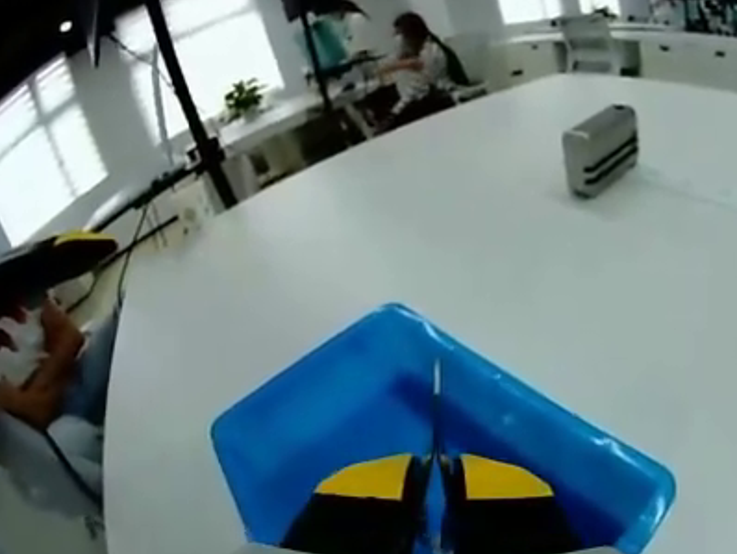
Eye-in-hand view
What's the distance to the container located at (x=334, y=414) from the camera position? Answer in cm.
20.9 cm.
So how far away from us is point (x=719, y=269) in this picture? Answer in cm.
19.4 cm.
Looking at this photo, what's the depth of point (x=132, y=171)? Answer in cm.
344.5 cm.
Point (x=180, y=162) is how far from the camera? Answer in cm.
69.4 cm.
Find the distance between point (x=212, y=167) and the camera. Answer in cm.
80.8 cm.
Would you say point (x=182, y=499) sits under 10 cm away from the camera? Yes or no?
No.
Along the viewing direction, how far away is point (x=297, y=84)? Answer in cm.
389.4 cm.
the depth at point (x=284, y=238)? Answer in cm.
47.8 cm.
